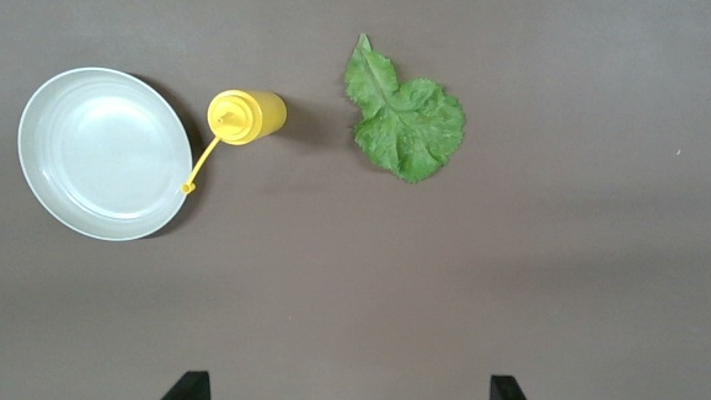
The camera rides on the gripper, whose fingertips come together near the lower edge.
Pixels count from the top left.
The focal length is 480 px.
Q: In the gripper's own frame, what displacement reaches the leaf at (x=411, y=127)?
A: Move 4.4 cm right, 11.2 cm up and 39.3 cm forward.
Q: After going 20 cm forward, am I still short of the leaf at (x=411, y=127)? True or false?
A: True
